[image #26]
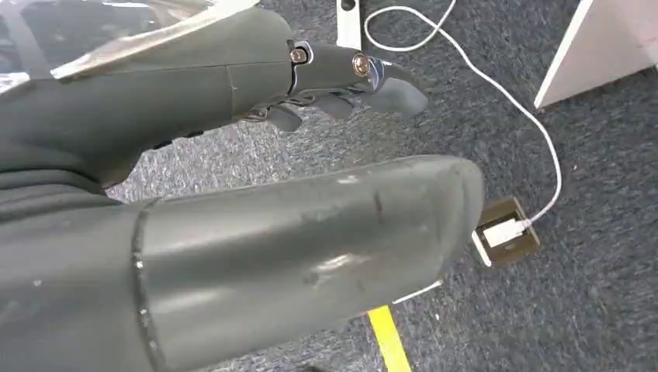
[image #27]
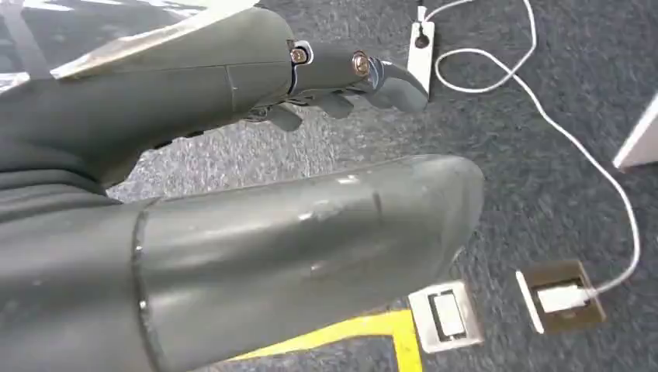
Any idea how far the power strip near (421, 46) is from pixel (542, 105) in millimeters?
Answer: 330 millimetres.
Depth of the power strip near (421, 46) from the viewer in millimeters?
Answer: 868 millimetres.
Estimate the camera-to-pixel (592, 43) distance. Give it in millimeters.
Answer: 787 millimetres.
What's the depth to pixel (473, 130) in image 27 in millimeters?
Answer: 774 millimetres.
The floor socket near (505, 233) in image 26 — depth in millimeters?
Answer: 695 millimetres.
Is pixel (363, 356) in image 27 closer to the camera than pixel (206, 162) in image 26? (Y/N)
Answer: Y.
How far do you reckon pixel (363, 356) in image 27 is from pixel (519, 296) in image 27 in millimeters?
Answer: 329 millimetres.
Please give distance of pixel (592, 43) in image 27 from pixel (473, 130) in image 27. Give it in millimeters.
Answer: 364 millimetres.
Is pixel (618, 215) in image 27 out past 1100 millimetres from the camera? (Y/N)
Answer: N.
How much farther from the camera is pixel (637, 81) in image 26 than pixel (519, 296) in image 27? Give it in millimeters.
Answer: 98 millimetres.
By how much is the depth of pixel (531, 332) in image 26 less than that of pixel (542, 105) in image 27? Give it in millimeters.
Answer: 104 millimetres.
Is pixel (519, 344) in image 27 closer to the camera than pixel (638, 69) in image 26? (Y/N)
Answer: Y.
